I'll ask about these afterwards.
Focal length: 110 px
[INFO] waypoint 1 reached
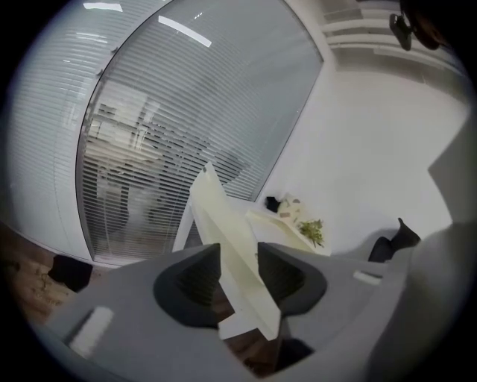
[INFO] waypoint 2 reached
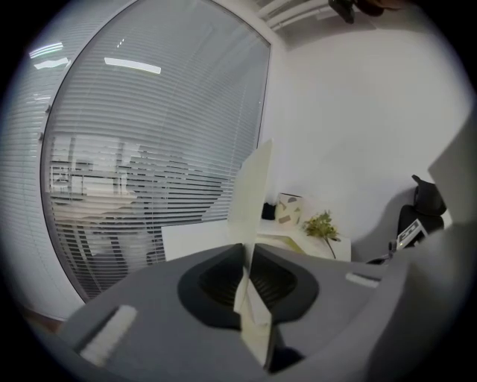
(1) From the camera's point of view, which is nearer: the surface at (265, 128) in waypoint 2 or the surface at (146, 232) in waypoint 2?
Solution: the surface at (146, 232) in waypoint 2
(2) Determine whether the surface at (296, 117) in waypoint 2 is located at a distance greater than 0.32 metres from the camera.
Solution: yep
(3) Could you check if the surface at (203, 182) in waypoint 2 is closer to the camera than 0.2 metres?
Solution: nope
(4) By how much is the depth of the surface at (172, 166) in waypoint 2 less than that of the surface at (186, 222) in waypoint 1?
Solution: 0.135 metres
